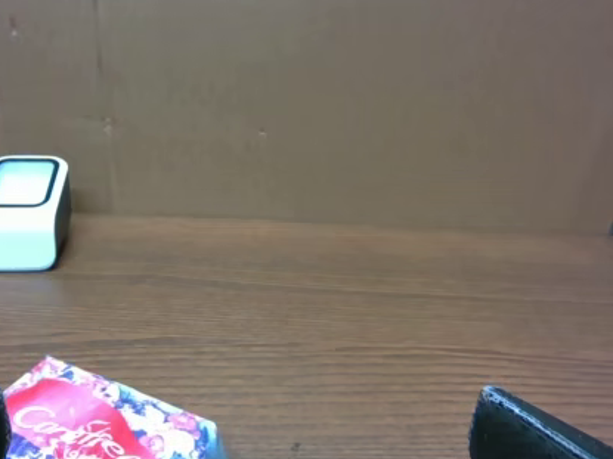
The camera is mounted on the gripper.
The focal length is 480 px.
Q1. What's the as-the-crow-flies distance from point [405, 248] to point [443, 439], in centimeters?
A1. Around 28.5 centimeters, point to point.

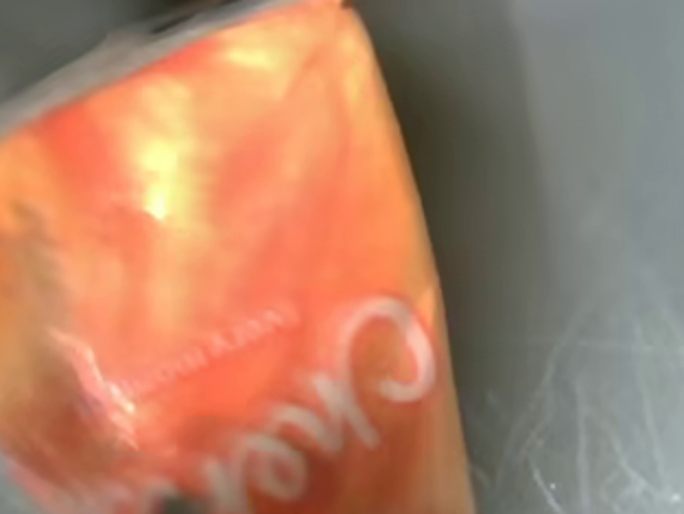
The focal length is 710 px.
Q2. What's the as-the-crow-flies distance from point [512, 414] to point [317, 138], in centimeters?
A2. Around 5.4 centimeters, point to point.

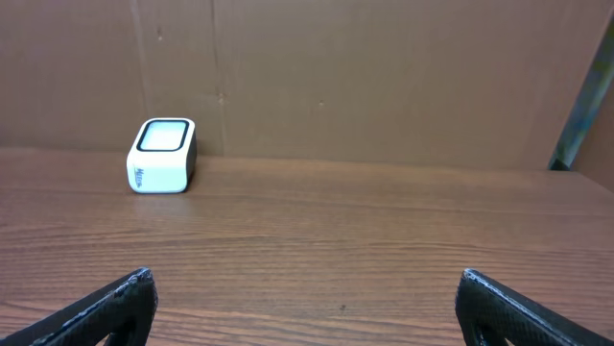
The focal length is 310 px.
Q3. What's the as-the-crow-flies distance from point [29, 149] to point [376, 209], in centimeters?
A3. Around 70.8 centimeters, point to point.

